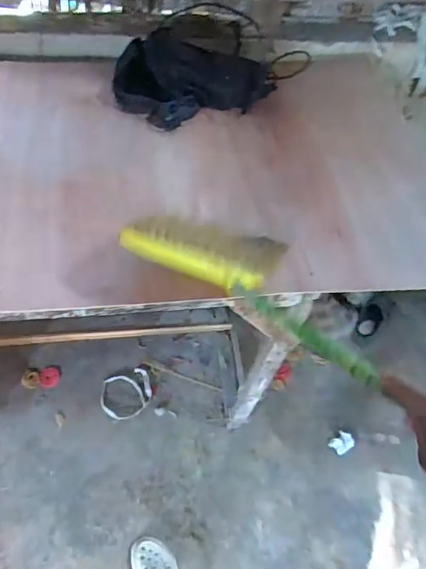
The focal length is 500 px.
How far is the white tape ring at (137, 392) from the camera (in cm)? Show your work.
Endpoints: (99, 401), (147, 401)
Physical span ~ 14.9 cm
Span in pixels = 147 - 99 = 48 px
Depth = focal length * physical span / span in pixels = 500 * 14.9 / 48 = 155.2 cm
